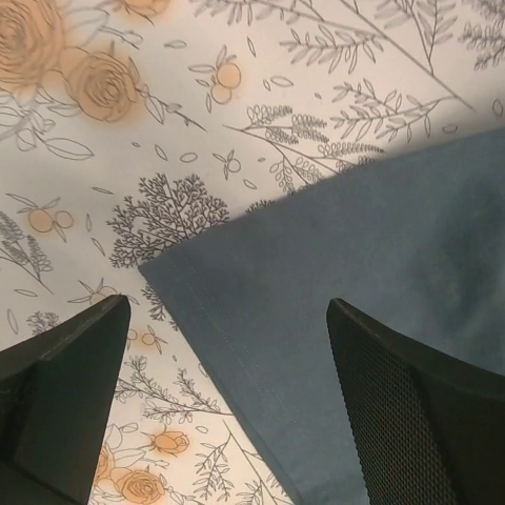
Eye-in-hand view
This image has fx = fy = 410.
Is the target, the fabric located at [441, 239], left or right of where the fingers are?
right
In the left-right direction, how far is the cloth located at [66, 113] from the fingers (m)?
0.068 metres to the left
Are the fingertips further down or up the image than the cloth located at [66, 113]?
down
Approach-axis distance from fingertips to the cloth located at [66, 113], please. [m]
around 0.076 metres
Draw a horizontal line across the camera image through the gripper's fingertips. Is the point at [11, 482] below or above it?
below
